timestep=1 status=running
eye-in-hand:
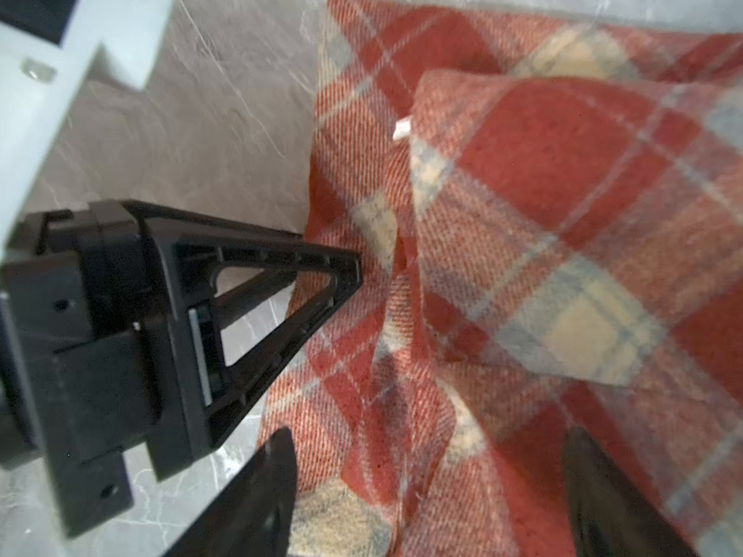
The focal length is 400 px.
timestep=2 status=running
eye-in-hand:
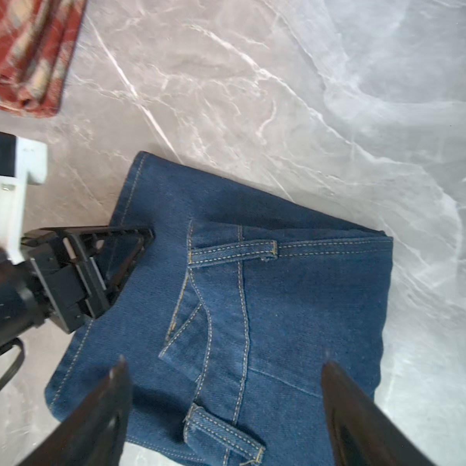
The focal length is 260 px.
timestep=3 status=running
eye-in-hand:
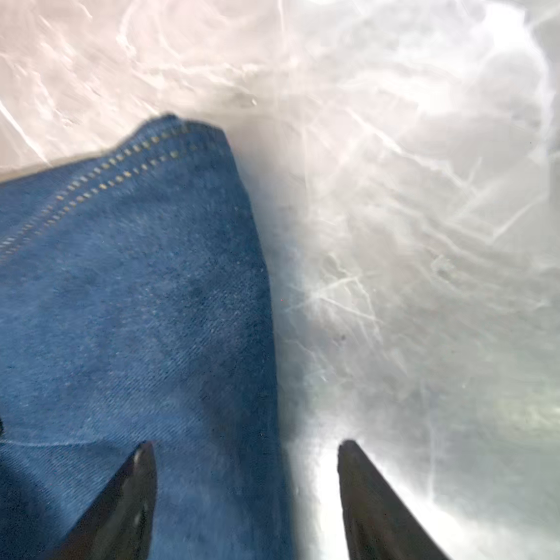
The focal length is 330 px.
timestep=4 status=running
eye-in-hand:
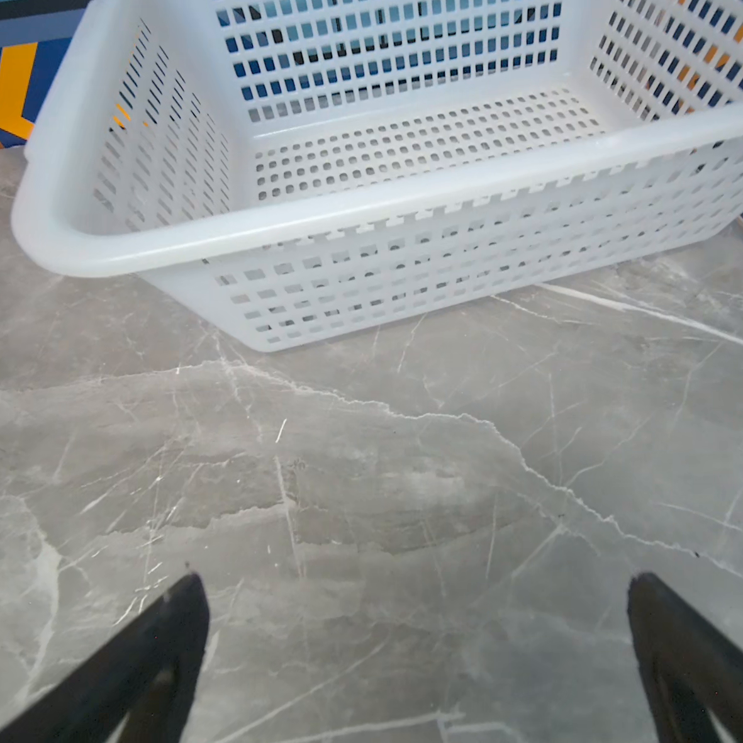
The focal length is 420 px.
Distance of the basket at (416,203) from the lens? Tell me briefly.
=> Looks like 0.13 m.
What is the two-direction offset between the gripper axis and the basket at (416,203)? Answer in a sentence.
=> Move 0.00 m to the right and 0.07 m up.
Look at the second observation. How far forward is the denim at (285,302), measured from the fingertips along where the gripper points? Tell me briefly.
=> About 0.10 m.
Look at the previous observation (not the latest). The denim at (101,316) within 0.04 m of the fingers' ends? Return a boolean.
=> False
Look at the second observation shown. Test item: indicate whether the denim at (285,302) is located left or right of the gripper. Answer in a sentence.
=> I'm going with right.
